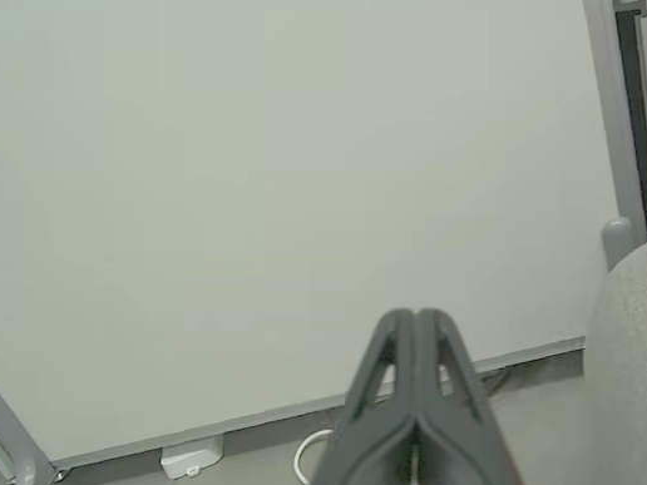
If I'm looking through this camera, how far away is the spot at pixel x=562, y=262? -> 77.0cm
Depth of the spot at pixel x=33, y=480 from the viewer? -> 100.8cm
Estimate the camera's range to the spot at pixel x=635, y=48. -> 66.6cm
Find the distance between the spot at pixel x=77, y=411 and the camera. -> 99.3cm
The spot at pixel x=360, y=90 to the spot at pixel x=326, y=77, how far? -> 4.1cm
